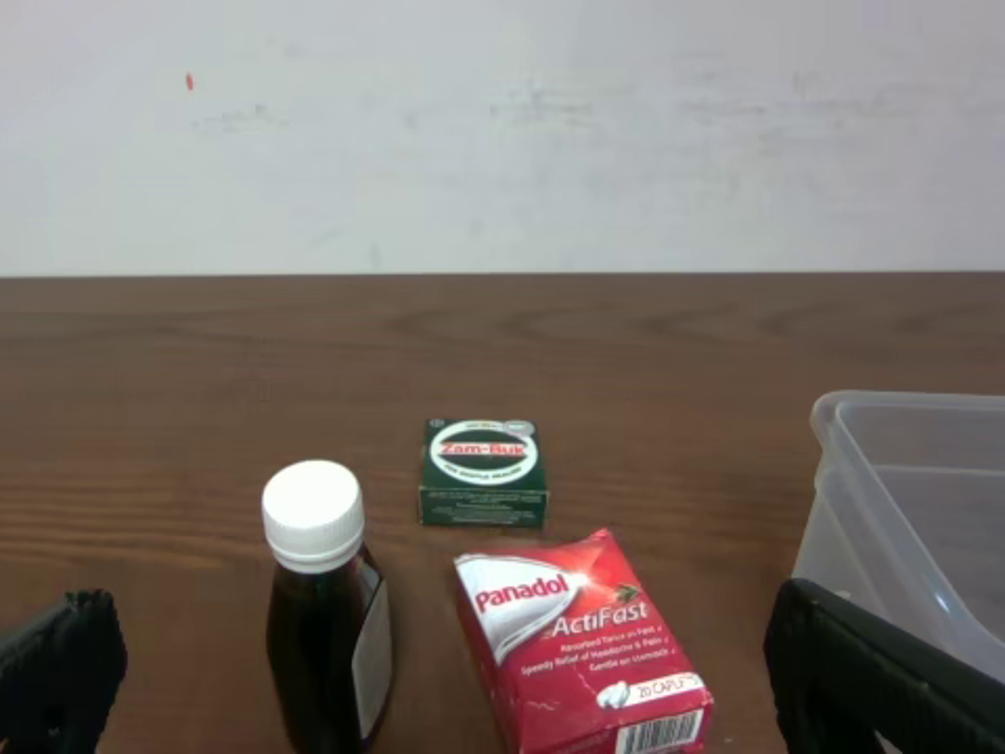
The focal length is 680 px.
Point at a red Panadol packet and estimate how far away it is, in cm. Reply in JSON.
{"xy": [597, 692], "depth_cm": 22.7}
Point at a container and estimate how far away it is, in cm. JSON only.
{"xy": [951, 520], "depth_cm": 27.9}
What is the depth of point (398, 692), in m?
0.27
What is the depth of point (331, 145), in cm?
56.3
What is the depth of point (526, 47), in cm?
51.8
